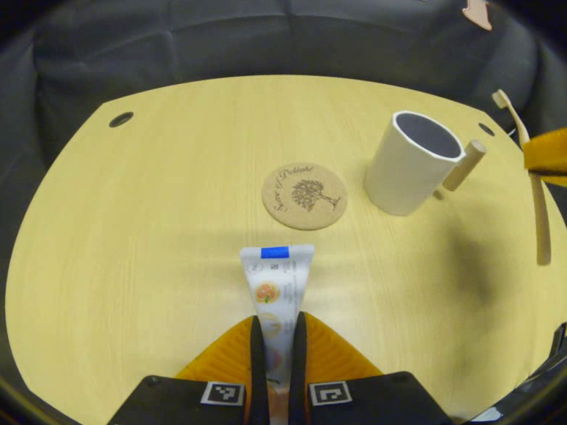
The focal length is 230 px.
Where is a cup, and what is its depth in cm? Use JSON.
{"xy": [420, 153], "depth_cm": 17.0}
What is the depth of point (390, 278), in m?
0.221
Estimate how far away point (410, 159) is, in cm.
18.4
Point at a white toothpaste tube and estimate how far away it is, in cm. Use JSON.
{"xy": [276, 266], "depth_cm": 13.2}
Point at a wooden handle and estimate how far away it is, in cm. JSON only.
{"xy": [465, 169], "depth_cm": 21.3}
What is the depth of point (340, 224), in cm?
25.3
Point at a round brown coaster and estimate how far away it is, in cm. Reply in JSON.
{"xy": [302, 189], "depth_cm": 27.3}
